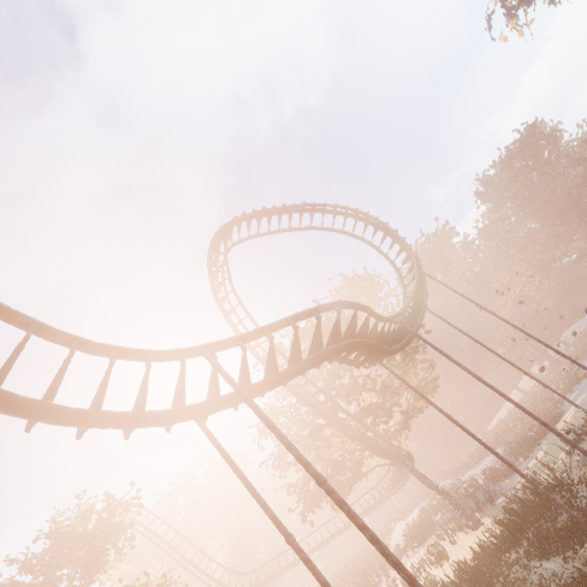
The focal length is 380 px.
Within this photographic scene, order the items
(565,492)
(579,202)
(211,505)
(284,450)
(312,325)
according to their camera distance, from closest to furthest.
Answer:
(565,492), (284,450), (312,325), (579,202), (211,505)

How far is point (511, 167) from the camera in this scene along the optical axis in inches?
2531

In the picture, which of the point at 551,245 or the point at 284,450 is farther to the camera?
the point at 551,245

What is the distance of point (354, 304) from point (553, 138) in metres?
65.6

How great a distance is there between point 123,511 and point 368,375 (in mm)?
17814

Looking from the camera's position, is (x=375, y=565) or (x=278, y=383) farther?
(x=375, y=565)

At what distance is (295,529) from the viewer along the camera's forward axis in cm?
7686

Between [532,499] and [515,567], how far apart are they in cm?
342

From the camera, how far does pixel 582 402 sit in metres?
27.4

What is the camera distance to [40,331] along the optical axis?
725 centimetres

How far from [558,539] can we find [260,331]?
1328 centimetres

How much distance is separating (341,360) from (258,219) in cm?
1655

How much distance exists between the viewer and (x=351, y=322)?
42.0ft

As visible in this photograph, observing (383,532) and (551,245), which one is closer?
(383,532)

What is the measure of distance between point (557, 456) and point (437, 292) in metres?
55.0

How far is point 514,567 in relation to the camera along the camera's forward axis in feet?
43.2

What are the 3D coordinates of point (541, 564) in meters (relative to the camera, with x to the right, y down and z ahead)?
(8.25, 9.03, 12.35)

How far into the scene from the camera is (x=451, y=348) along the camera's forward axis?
62.5 metres

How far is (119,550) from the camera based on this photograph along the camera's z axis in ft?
78.2

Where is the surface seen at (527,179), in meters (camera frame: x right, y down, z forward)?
(37.61, -18.08, 62.22)

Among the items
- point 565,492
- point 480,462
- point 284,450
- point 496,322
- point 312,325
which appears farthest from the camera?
point 496,322

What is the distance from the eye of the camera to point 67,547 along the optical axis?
21.1 m

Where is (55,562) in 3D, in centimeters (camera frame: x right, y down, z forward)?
(-1286, 1462, 2042)
